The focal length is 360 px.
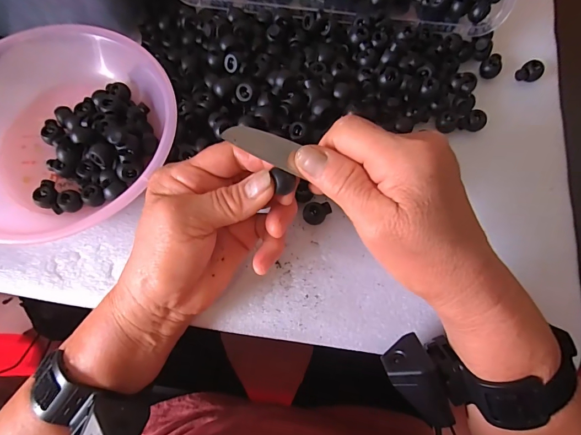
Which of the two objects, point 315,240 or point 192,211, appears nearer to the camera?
point 192,211

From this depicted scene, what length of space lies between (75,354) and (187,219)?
0.122 metres

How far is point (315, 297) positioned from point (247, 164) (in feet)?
0.364

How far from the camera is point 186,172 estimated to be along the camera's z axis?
0.225 m

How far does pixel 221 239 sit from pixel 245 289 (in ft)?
0.164

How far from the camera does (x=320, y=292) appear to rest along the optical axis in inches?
10.64

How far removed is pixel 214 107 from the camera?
1.007ft

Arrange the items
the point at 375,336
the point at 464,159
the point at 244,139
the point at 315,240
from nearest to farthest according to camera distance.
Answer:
the point at 244,139 < the point at 375,336 < the point at 315,240 < the point at 464,159

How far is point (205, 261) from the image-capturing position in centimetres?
22.3

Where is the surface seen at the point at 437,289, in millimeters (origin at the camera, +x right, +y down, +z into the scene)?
(77, 38, 187)

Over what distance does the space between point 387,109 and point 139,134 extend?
203 mm

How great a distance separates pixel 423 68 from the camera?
319 millimetres

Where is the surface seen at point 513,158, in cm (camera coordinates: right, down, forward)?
(19.1, -4.8, 31.8)

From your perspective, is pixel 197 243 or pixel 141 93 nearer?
pixel 197 243

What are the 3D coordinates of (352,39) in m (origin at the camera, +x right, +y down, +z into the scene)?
(0.054, -0.152, 0.333)

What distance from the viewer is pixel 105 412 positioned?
0.203m

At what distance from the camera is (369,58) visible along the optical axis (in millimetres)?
324

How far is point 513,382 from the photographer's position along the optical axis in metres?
0.196

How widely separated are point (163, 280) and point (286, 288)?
9.6cm

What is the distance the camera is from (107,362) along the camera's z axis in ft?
0.742

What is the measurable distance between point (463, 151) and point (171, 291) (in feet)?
0.876

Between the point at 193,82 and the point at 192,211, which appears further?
the point at 193,82

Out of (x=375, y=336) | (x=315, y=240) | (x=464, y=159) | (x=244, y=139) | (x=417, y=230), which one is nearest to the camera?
(x=417, y=230)
